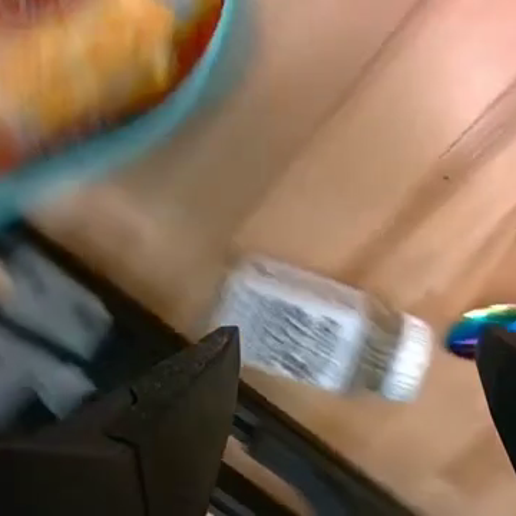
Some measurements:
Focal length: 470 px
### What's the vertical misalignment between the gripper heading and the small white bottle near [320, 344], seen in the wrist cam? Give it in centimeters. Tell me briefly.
5.5 centimeters down in the wrist view.

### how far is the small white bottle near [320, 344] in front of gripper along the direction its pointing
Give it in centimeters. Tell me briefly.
The small white bottle near [320, 344] is 9.5 centimeters ahead.

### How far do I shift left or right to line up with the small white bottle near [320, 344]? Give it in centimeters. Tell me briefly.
About 0.9 centimeters to the left.

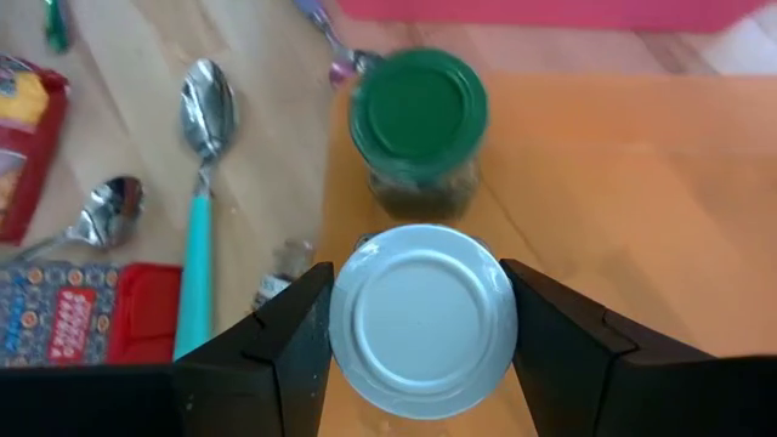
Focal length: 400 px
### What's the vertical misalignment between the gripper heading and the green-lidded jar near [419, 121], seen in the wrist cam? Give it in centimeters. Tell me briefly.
4.0 centimeters up in the wrist view.

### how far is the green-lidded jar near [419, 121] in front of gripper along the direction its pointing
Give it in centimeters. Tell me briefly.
The green-lidded jar near [419, 121] is 2.9 centimeters ahead.

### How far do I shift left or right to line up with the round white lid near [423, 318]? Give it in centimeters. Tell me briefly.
About 0.2 centimeters to the left.

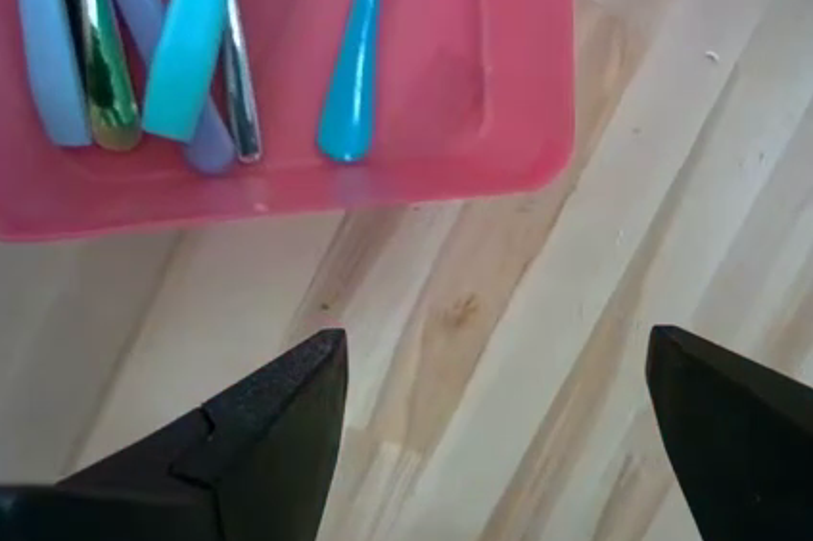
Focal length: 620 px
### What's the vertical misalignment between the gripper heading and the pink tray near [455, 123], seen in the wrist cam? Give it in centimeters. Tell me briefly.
1.3 centimeters up in the wrist view.

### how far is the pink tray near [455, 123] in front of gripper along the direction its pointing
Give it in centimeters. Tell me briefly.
The pink tray near [455, 123] is 16.9 centimeters ahead.

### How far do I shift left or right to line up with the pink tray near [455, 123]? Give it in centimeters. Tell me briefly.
About 0.5 centimeters to the left.

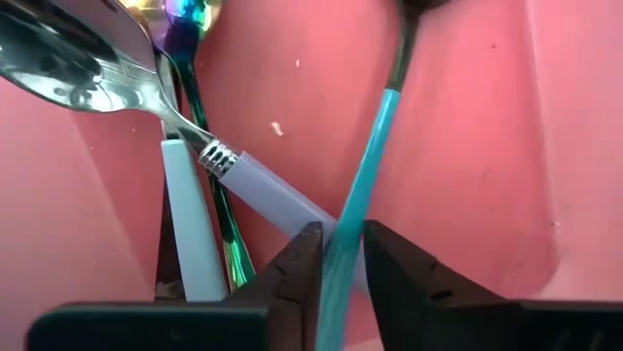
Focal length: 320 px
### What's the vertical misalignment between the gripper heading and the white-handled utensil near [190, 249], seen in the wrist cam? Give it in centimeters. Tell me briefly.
0.2 centimeters down in the wrist view.

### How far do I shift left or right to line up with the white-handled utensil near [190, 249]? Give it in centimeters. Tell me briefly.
About 5.1 centimeters to the left.

